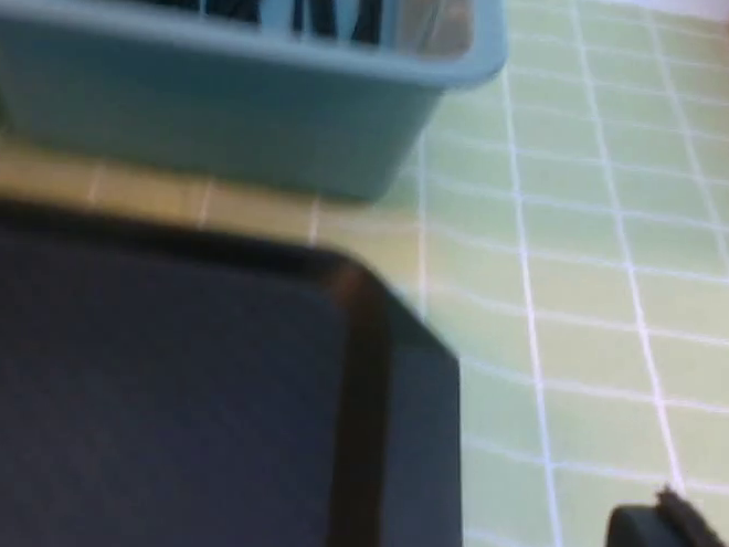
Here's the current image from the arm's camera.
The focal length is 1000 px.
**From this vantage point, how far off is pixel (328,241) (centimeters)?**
Approx. 42.9 centimeters.

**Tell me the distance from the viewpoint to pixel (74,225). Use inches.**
Approx. 15.6 inches.

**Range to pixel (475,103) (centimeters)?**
Approx. 52.8 centimeters.

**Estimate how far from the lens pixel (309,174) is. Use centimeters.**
Approx. 43.8 centimeters.

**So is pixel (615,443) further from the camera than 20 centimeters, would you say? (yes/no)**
Yes.

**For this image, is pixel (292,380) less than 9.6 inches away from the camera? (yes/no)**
No.

